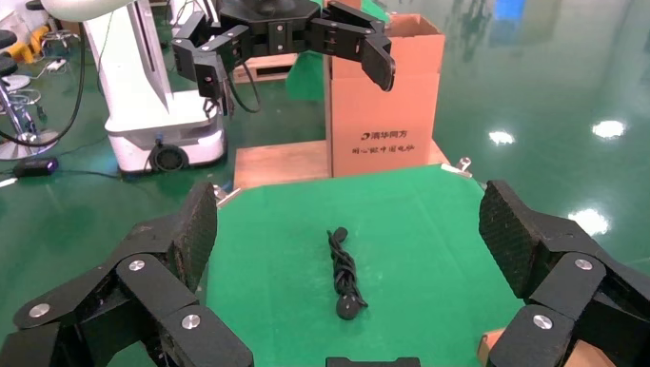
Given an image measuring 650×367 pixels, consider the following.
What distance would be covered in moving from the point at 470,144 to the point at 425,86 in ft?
1.01

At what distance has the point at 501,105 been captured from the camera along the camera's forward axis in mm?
1247

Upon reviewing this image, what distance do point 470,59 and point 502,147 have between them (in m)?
0.65

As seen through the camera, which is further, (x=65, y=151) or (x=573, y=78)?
(x=573, y=78)

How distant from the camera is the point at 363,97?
2.718 feet

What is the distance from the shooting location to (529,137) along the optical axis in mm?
1090

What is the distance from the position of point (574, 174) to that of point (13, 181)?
4.408ft

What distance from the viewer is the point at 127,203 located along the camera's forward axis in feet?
3.05

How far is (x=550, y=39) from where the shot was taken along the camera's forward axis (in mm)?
1722

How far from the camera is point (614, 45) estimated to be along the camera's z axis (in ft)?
5.38

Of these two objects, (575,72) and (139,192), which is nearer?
(139,192)

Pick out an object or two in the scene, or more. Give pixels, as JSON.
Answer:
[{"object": "tall cardboard carton", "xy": [384, 98]}, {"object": "coiled black power cord", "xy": [344, 274]}]

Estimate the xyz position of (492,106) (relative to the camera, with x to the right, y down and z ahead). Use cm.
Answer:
(50.0, -22.9, 123.4)

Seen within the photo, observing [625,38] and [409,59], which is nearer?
[409,59]

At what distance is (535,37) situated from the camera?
5.717 feet

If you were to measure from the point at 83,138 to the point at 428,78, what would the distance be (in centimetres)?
98.1

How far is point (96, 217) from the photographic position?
35.29 inches

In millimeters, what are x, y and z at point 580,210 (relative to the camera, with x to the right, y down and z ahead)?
(519, 55, 842)
